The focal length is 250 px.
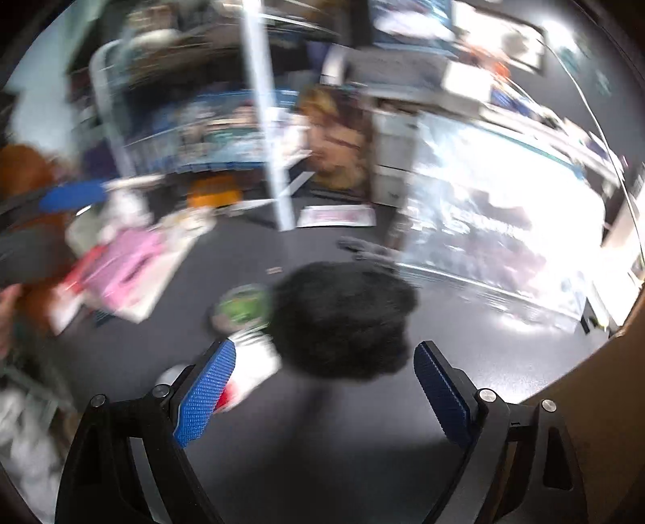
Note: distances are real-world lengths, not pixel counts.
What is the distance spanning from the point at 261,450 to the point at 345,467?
52mm

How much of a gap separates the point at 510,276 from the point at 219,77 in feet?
2.04

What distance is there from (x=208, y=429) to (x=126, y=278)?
206 millimetres

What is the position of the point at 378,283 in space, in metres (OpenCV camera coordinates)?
(0.035, 0.006, 0.154)

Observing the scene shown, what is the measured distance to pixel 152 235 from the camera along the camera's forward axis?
255mm

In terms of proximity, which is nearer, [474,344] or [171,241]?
[474,344]

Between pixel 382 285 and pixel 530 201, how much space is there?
16.4 cm

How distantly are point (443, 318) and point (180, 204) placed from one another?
376 mm

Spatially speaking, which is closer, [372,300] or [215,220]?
[372,300]

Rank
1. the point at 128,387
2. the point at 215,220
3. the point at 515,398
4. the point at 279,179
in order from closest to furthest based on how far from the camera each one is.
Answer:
1. the point at 515,398
2. the point at 128,387
3. the point at 279,179
4. the point at 215,220

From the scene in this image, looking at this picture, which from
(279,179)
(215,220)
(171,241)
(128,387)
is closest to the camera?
(128,387)

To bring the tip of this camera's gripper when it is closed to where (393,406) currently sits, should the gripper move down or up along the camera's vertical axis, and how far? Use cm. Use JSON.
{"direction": "down", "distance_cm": 4.7}

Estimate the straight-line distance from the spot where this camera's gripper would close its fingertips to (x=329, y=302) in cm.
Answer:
2.5

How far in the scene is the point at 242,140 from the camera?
9.61 inches

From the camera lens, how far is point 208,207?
1.006 feet

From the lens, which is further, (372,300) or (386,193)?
(386,193)

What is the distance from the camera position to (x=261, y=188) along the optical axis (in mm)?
349

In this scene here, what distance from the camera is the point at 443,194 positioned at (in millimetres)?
186

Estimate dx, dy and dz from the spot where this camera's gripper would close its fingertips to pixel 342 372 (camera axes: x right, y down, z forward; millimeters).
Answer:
(12, 29, 30)

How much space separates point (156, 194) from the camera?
0.31m

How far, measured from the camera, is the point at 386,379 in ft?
0.50

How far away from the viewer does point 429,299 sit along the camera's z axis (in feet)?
0.63

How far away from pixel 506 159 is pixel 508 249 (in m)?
0.08

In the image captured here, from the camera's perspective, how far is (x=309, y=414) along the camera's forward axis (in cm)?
14.0

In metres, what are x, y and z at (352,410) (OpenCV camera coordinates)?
(0.019, 0.085, 0.140)

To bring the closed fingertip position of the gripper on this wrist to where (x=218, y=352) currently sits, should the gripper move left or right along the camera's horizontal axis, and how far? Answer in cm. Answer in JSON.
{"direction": "left", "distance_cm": 4.5}

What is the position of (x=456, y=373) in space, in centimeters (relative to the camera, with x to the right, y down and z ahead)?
(5.1, 3.8, 7.9)
